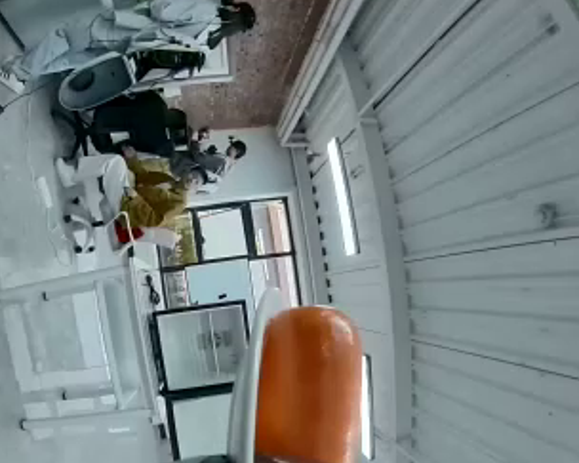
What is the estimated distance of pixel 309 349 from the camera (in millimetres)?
98

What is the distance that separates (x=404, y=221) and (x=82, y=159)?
2862 mm

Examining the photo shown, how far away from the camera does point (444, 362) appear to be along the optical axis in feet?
7.090

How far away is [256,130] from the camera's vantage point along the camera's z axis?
472.0 cm

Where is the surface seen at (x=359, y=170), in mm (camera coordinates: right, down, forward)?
(775, -690, 3365)

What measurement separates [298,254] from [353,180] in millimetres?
1541

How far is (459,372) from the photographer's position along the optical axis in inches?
78.82

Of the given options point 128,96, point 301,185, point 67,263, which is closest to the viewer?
point 67,263

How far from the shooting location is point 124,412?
3.303 ft

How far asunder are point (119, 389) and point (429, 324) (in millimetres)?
2430

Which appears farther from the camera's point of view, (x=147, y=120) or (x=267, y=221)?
(x=267, y=221)

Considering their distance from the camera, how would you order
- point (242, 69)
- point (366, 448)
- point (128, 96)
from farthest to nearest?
point (242, 69) → point (366, 448) → point (128, 96)

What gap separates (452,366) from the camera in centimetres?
207.8

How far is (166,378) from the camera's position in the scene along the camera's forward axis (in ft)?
3.758

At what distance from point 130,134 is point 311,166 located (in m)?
2.827

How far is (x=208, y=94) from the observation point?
11.929ft

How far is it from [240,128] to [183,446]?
4.511 m

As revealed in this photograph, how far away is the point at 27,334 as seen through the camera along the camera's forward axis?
1.134 meters

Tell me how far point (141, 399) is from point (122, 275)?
2.088 ft

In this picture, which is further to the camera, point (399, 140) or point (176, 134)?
point (399, 140)

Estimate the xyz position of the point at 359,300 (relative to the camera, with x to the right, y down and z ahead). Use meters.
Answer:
(0.877, 0.816, 3.531)

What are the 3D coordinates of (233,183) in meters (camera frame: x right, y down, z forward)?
(-0.842, -0.750, 4.489)

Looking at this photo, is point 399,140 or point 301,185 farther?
point 301,185
